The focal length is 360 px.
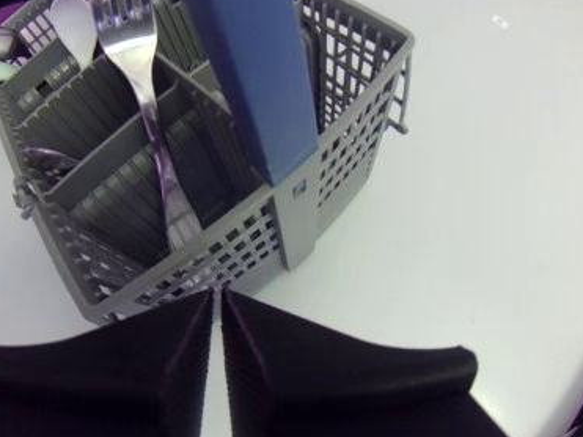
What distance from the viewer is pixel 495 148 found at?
0.233 meters

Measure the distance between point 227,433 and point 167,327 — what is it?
6.02 inches

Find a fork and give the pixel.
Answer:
[118, 10]

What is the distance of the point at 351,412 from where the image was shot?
0.041 metres

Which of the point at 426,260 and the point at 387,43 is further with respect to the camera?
the point at 426,260

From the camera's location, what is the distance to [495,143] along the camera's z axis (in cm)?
23.5

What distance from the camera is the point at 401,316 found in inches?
7.79

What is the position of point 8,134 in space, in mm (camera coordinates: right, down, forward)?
(-120, -36, 115)

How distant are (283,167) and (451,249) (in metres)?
0.158

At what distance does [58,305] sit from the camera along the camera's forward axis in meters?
0.208

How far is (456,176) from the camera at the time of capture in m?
0.227

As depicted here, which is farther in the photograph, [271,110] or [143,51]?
[143,51]

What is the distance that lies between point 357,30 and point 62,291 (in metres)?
0.244

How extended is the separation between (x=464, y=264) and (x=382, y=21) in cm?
15.1

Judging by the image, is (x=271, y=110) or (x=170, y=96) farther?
(x=170, y=96)

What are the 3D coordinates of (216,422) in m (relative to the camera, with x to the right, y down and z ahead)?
(-0.038, 0.119, 0.180)

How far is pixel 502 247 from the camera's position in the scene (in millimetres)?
208

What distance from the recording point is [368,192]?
227 millimetres
